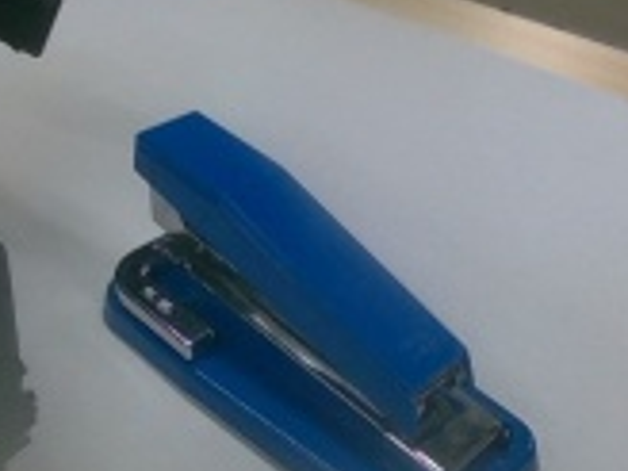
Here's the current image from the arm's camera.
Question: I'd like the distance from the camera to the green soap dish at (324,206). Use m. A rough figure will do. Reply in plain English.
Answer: No green soap dish in view, so I can't say.

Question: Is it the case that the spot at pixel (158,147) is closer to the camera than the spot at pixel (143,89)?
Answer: Yes

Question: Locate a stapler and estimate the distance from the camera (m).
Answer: (315,289), 0.21 m

